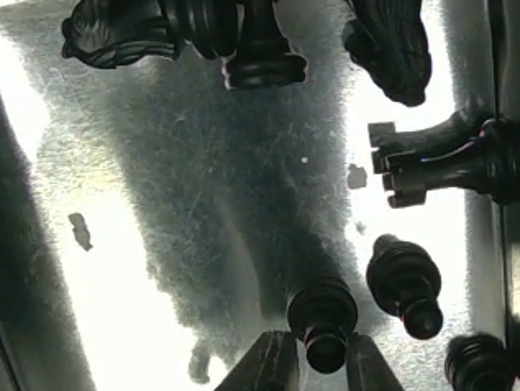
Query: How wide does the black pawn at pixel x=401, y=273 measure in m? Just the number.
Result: 0.021
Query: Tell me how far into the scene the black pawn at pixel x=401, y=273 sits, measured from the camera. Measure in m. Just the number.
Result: 0.157
